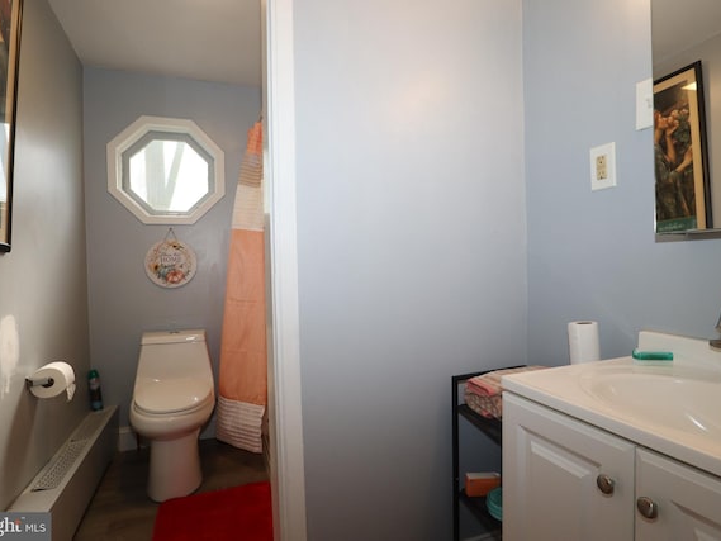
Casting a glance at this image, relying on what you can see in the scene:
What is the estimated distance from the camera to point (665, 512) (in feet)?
1.80

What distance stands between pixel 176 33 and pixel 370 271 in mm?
2002

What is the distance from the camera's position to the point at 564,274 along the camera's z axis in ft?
4.19

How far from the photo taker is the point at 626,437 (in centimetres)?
60

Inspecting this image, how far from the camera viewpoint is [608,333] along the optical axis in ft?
3.71

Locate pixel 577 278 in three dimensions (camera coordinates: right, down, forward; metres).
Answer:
(0.73, 0.03, 1.23)

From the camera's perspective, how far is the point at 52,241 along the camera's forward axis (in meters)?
1.86

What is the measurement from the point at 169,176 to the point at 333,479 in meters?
2.32

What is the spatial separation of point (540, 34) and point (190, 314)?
255 centimetres

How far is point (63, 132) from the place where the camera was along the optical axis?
2.06 metres

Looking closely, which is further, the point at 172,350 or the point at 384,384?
the point at 172,350

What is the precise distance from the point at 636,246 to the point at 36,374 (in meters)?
2.20

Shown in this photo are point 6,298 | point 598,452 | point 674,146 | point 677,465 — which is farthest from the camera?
point 6,298

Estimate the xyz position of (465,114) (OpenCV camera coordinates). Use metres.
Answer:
(0.39, -0.58, 1.36)

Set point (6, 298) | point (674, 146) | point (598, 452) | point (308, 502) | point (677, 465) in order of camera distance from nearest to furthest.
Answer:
point (677, 465) < point (598, 452) < point (674, 146) < point (308, 502) < point (6, 298)

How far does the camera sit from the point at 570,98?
1.23 m

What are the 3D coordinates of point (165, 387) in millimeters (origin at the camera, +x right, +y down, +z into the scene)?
(-1142, 683, 2183)

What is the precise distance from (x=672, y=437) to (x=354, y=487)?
0.96 meters

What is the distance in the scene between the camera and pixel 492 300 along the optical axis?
1.41 metres

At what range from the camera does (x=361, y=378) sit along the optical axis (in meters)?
1.24

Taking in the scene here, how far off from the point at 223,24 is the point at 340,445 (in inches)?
89.9

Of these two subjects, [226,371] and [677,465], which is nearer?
[677,465]

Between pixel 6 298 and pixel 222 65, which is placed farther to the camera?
pixel 222 65
